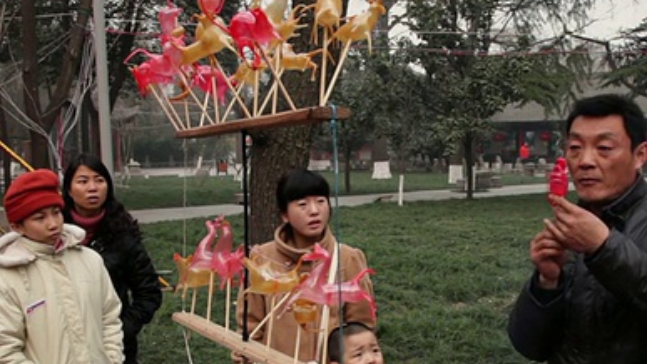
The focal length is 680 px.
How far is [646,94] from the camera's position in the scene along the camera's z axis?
51.9 feet

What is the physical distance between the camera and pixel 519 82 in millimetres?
16319

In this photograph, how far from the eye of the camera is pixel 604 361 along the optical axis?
70.7 inches

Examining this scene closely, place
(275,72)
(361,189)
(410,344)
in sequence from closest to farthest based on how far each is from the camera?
(275,72), (410,344), (361,189)

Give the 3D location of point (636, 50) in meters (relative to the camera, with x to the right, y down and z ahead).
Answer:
(6.29, -2.63, 13.71)

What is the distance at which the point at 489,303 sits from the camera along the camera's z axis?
7.02 meters

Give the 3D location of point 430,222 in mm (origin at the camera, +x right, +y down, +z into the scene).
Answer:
(2121, 816, 13369)

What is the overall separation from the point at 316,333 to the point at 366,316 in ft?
1.04

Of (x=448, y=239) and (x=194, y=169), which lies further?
(x=448, y=239)

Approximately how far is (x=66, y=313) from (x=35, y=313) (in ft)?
0.37

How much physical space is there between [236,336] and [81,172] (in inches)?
59.6

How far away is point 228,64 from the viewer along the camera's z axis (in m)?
12.2

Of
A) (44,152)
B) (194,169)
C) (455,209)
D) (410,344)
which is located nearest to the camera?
(194,169)

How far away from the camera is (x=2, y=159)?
25391 mm

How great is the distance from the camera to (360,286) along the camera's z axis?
6.47 feet

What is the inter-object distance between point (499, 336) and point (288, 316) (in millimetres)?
3514

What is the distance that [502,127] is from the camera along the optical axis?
118ft

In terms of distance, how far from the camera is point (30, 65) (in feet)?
30.4

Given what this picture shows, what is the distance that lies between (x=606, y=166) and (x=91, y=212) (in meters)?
2.36

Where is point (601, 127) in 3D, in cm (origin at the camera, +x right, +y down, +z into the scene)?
(75, -15, 183)

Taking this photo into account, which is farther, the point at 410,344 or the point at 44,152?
the point at 44,152

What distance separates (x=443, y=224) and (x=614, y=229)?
11488 mm

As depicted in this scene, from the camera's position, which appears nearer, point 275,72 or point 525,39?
point 275,72
